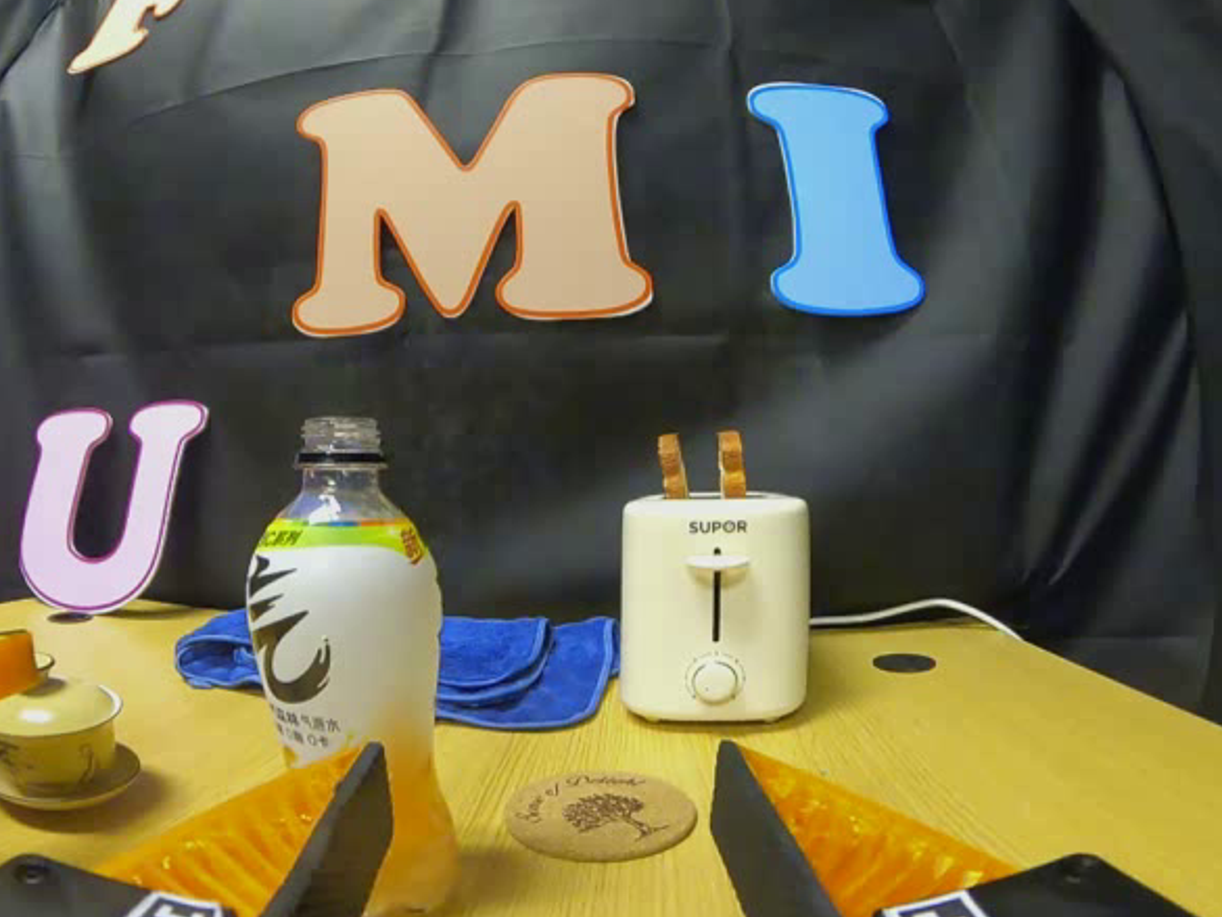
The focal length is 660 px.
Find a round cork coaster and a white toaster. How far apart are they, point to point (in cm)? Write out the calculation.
Round cork coaster: at (594, 813), depth ≈ 28.5 cm
White toaster: at (715, 552), depth ≈ 38.0 cm
Offset across the image ≈ 15.5 cm
Depth offset = 38.0 - 28.5 = 9.5 cm
Total distance = √(offset across the image² + depth offset²) = √(15.5² + 9.5²) = 18.2 cm
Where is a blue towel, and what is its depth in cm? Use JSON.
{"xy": [529, 673], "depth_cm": 49.8}
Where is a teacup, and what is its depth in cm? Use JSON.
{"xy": [47, 730], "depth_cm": 20.6}
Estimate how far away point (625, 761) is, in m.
0.353
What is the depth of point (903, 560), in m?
0.593
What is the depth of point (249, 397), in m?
0.667
